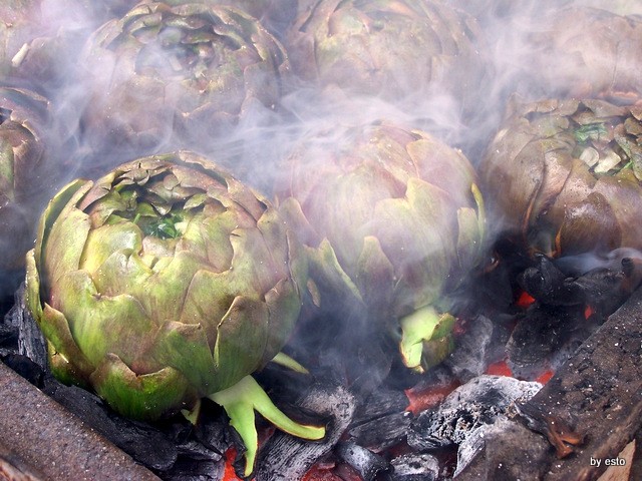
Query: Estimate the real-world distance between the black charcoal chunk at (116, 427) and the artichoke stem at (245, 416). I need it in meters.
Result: 0.047m
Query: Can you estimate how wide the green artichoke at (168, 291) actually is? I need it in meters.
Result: 0.088m
